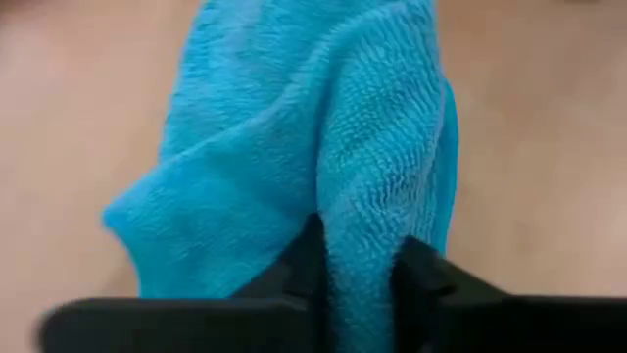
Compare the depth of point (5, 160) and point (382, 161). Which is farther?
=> point (5, 160)
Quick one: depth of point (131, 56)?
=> 12.2cm
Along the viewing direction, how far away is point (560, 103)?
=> 14.3cm
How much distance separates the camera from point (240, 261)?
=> 10.3cm
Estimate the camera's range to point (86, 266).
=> 10.9cm
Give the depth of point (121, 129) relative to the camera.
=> 11.7cm
